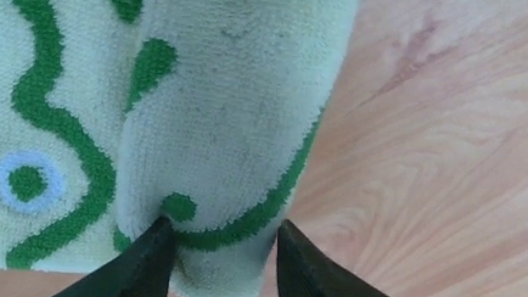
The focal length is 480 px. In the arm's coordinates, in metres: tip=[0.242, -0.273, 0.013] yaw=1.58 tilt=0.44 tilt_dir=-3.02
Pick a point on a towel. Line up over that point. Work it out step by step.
Towel: at (43, 93)
Where the gripper would land: (222, 235)
Offset right in the image ≈ -0.047 m
Offset up in the image ≈ 0.047 m
Image right, in the arm's axes = (cos(yaw), sin(yaw)) = (cos(1.58), sin(1.58)) = (-0.009, 1.000)
Image up, in the arm's axes = (-sin(yaw), cos(yaw)) = (-1.000, -0.009)
Move = offset right × image right + offset up × image up = -0.047 × (-0.009, 1.000) + 0.047 × (-1.000, -0.009) = (-0.047, -0.047) m
Target = tip + move = (0.242, -0.273) + (-0.047, -0.047) = (0.195, -0.320) m
Length of the move = √((-0.047)² + (-0.047)²) = 0.066 m
Already lined up (within 0.02 m)? 0.066 ≥ 0.02, so no
